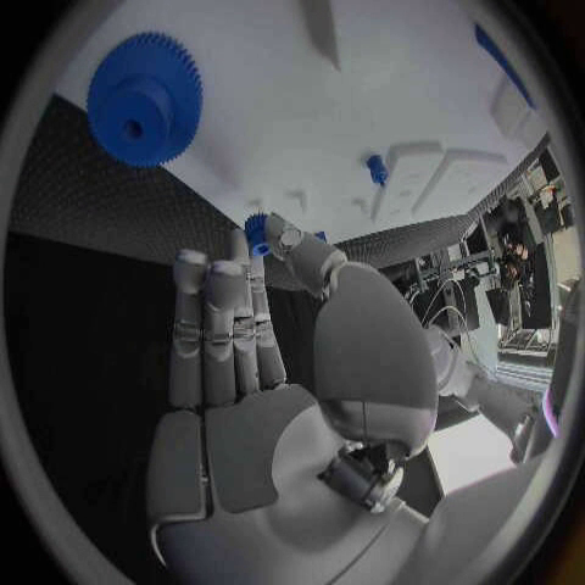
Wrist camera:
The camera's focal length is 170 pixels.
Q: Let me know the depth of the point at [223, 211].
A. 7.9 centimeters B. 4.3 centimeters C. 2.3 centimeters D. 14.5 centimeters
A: D
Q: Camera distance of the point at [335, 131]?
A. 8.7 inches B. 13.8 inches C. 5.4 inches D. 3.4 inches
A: D
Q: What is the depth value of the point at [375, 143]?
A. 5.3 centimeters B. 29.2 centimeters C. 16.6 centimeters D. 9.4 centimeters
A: D
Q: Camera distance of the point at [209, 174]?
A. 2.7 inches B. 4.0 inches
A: B
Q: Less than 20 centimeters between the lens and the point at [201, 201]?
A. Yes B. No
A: A
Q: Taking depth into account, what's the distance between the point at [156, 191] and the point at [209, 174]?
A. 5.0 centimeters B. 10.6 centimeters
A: A
